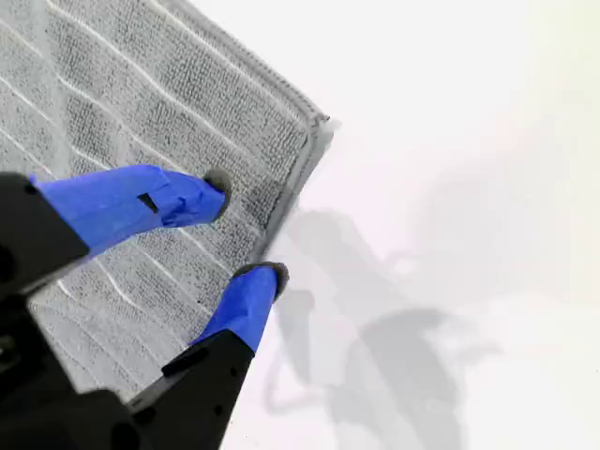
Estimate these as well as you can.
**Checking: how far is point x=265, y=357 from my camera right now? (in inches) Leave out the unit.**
8.2

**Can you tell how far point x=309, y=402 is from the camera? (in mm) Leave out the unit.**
206

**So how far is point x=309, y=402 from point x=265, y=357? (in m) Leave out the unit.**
0.030

